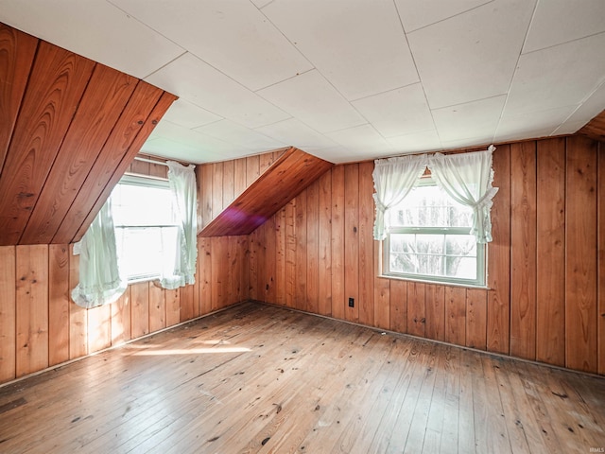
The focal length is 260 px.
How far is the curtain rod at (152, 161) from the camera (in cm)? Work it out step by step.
Opposite edges: (133, 158), (167, 163)
Real size ~ 38.0 cm
Size in the image = sqrt((167 - 133)**2 + (163 - 158)**2) = 34 px
Depth = focal length * real size / size in the image = 260 * 38.0 / 34 = 290.6 cm
